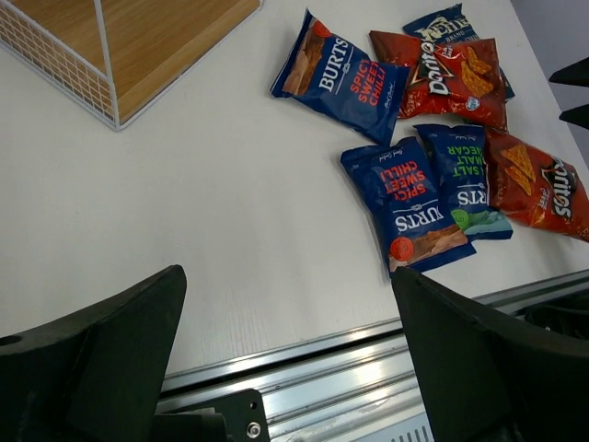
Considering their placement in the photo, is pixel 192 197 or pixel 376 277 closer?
pixel 192 197

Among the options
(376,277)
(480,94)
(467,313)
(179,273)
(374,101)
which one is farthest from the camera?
(480,94)

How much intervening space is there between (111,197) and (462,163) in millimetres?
458

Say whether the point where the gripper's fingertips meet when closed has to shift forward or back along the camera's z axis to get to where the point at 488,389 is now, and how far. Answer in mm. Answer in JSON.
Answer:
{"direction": "back", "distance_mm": 72}

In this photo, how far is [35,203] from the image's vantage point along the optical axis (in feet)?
1.135

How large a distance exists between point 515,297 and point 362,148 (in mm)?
327

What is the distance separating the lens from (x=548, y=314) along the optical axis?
0.531m

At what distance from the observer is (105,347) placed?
84 mm

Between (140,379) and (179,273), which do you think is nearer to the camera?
(140,379)

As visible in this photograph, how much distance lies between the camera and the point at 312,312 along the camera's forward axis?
1.352ft

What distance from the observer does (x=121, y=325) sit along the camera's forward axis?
9.2cm

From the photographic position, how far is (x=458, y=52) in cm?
58.1

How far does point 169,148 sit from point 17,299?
20.9 centimetres

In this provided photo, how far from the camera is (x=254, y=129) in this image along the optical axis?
46.1 centimetres

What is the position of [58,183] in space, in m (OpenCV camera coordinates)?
(-0.240, -0.041, 0.359)

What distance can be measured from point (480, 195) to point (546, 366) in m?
0.503

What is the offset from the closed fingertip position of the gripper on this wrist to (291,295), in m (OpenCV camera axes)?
(-0.003, 0.061, 0.260)

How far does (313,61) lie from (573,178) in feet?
1.585

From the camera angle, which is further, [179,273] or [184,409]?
[184,409]

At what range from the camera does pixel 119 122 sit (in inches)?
15.35

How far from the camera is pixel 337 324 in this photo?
1.371ft

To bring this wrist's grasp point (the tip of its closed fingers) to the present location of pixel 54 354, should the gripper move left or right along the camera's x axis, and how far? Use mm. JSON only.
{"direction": "left", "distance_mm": 43}

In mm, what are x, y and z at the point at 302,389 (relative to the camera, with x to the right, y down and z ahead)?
(7, 177, 381)

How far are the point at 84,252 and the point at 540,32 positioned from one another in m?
1.047

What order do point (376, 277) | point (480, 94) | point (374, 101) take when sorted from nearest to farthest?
point (376, 277) < point (374, 101) < point (480, 94)

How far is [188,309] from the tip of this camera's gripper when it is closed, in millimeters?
251

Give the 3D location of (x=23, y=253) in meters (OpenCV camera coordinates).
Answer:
(-0.254, 0.027, 0.330)
